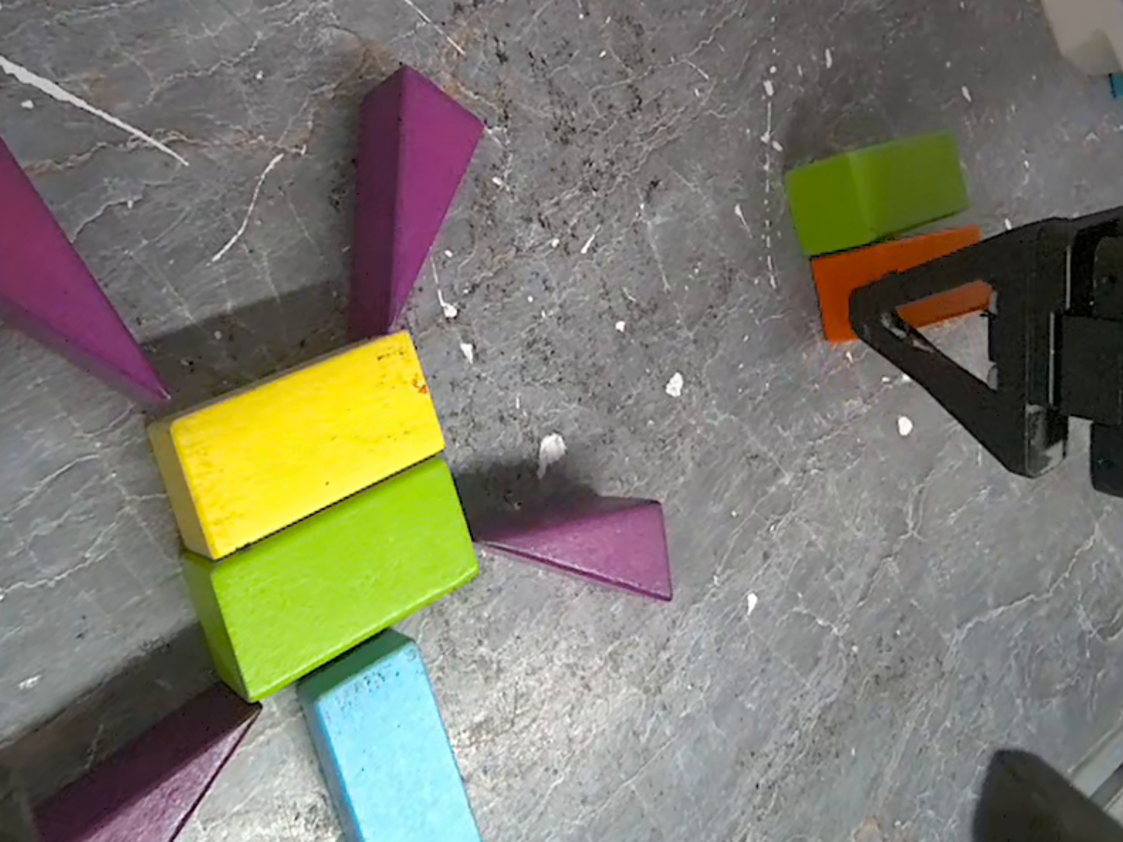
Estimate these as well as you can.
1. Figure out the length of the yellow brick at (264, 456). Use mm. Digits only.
61
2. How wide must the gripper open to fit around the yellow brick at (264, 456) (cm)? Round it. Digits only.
3
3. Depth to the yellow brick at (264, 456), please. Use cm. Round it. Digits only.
21
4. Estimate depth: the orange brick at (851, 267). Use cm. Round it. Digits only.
33
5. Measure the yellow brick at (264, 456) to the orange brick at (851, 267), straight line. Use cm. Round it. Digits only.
22
